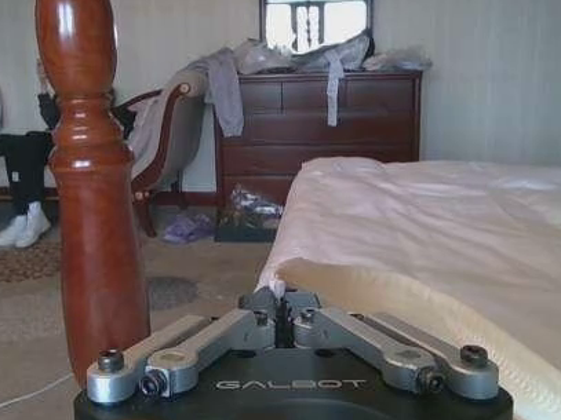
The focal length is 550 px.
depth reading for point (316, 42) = 3.40 meters
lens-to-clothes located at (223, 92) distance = 3.03 meters
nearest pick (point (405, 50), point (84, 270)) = point (84, 270)
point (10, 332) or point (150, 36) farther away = point (150, 36)
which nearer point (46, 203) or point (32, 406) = point (32, 406)
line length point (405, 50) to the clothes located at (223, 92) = 1.05 meters
